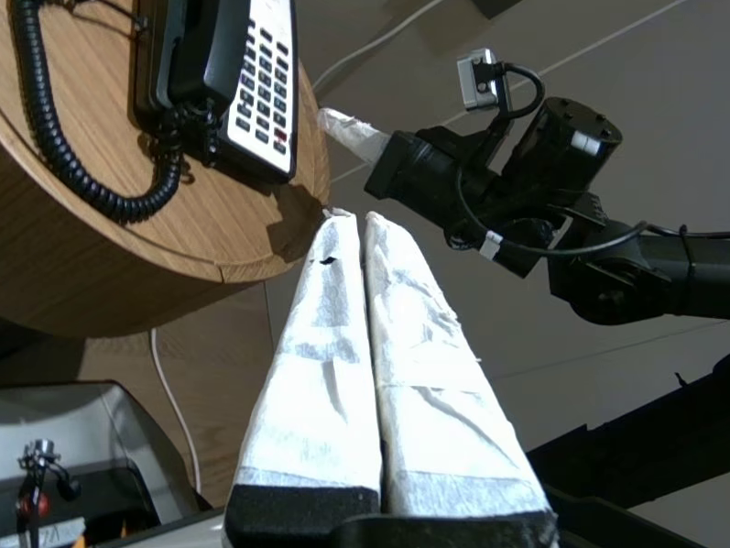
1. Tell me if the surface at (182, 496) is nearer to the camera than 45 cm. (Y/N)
N
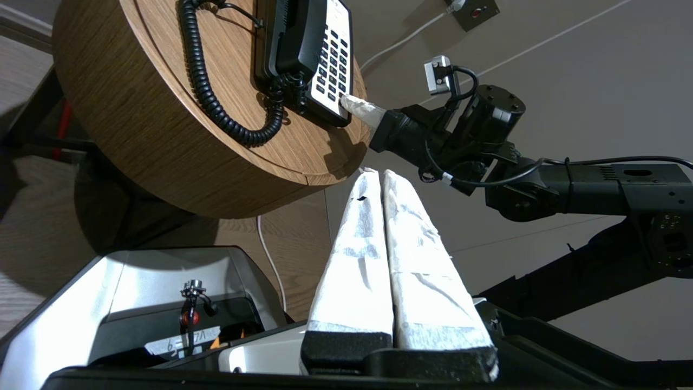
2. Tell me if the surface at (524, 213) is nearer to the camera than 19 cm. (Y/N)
N
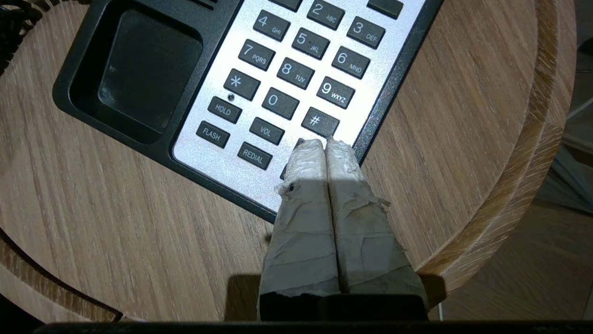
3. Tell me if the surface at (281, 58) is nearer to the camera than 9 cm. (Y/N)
N
